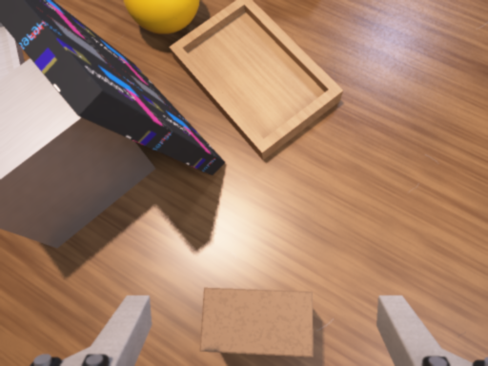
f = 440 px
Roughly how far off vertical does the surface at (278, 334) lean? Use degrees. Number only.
90
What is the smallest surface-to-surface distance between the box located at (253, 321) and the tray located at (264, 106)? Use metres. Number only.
0.109
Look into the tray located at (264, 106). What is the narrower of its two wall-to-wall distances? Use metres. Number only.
0.069
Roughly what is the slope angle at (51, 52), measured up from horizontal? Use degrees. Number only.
15
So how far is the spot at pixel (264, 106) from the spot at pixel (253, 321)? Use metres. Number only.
0.185
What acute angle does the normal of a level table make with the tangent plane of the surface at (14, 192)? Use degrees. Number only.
0
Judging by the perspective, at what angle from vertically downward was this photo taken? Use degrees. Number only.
18
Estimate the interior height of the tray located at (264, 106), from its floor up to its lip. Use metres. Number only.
0.009
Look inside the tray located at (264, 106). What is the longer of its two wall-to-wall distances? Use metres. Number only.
0.113
